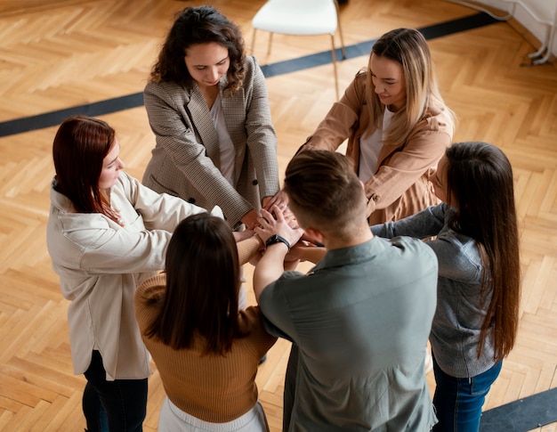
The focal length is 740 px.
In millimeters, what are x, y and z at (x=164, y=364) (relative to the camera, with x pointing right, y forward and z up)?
(-279, 1794, -362)

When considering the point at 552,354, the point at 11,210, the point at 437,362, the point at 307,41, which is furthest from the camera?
the point at 307,41

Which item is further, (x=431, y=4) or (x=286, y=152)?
(x=431, y=4)

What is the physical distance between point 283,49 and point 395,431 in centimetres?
381

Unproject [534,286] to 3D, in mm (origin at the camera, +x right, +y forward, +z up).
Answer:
(1204, 3463, -331)

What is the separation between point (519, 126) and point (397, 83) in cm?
236

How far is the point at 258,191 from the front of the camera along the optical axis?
2779 mm

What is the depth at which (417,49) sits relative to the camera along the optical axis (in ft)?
7.64

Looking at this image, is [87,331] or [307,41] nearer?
[87,331]

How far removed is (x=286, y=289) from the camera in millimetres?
1621

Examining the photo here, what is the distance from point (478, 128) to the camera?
4434mm

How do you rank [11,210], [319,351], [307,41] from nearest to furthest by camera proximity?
[319,351] < [11,210] < [307,41]

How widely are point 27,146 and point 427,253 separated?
11.0 feet

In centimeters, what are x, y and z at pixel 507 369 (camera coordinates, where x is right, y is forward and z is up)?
(97, 311, -65)

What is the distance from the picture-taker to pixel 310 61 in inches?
201

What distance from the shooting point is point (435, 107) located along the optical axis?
2.41m

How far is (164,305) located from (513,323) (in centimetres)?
99

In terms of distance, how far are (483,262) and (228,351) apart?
0.70 m

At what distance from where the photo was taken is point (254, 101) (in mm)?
2623

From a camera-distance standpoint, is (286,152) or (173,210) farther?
(286,152)

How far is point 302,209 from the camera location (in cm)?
167

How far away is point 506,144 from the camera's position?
4.31m

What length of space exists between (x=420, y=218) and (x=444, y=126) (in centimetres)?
34
